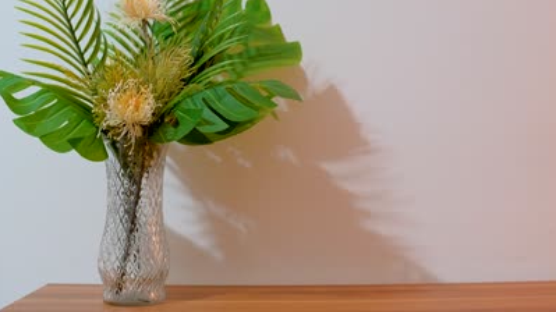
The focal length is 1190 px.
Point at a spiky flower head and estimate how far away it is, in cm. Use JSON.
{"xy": [128, 109], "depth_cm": 171.1}
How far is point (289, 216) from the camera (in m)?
1.99
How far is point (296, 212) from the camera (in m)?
1.99
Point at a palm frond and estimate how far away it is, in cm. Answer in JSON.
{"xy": [63, 24], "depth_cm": 183.9}
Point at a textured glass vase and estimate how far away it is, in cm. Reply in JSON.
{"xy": [134, 224], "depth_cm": 178.0}
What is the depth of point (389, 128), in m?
2.01
